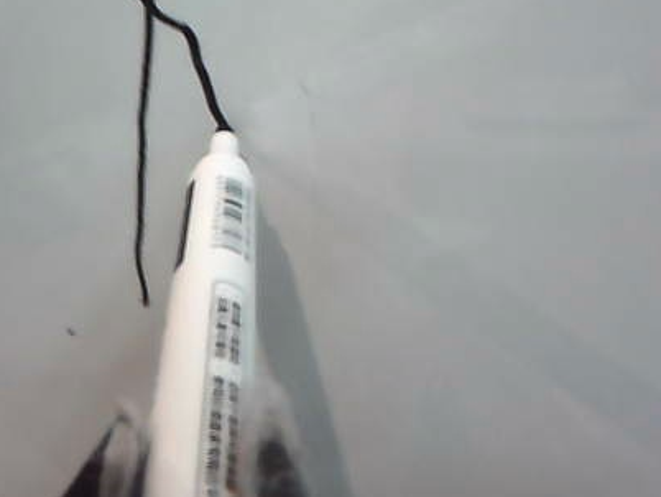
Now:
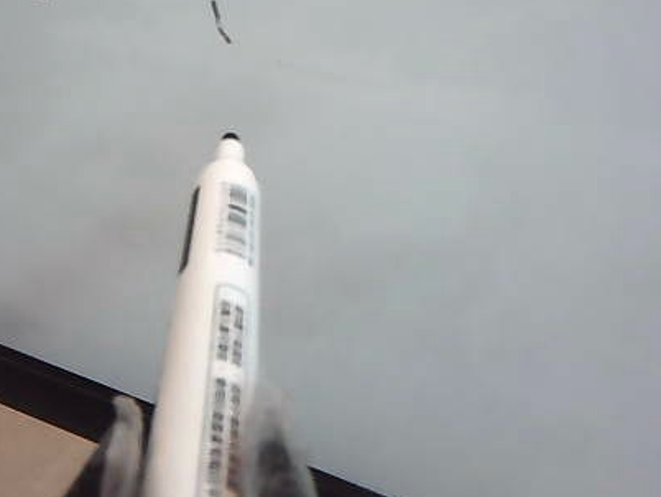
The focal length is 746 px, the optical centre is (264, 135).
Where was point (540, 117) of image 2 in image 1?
out of view
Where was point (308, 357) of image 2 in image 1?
out of view
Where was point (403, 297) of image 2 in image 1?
out of view
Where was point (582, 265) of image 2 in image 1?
out of view
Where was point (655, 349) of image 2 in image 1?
out of view
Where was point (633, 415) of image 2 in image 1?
out of view
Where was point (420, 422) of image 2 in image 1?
out of view
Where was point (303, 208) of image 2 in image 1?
out of view
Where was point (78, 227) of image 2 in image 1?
out of view
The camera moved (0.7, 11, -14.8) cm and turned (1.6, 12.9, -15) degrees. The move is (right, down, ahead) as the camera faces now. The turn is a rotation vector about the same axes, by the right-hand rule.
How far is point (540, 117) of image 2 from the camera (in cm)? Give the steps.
Match in image 1: out of view, so can't triangulate
Estimated depth ≈ 29.7 cm
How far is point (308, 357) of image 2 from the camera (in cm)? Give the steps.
Match in image 1: out of view, so can't triangulate
Estimated depth ≈ 38.3 cm
